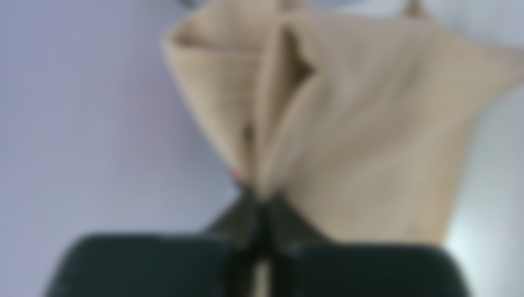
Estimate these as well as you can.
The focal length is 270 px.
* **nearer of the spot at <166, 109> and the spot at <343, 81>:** the spot at <343, 81>
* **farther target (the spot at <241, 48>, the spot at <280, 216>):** the spot at <241, 48>
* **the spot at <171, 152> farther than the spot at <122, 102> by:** 6.7 cm
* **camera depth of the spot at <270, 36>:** 10.9 cm
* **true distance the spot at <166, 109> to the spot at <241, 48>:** 32.5 cm
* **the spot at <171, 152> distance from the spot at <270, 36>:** 35.1 cm
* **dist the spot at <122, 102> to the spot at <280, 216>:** 34.2 cm
